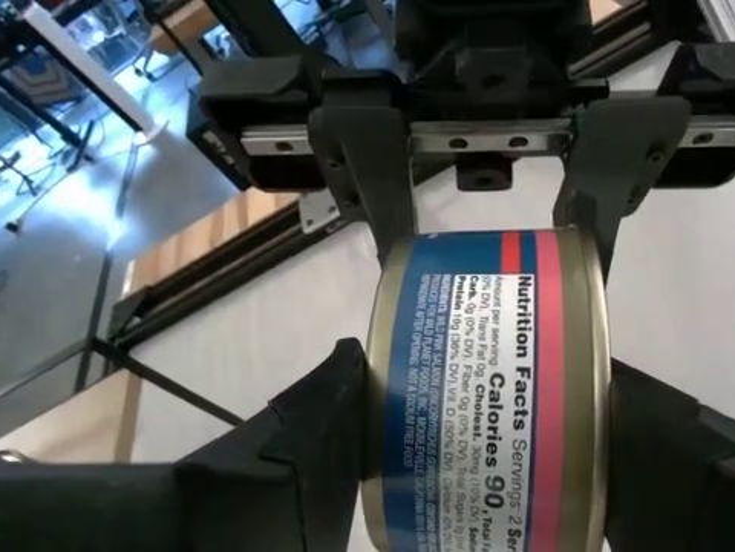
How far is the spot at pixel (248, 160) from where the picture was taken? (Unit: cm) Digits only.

18.1

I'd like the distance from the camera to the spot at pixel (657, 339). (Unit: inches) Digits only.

12.7

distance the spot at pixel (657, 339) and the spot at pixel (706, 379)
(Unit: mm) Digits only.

40

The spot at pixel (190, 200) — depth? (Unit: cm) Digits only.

262.3

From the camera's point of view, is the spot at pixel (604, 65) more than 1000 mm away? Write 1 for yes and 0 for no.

0

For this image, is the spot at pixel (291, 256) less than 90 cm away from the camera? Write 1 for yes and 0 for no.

1

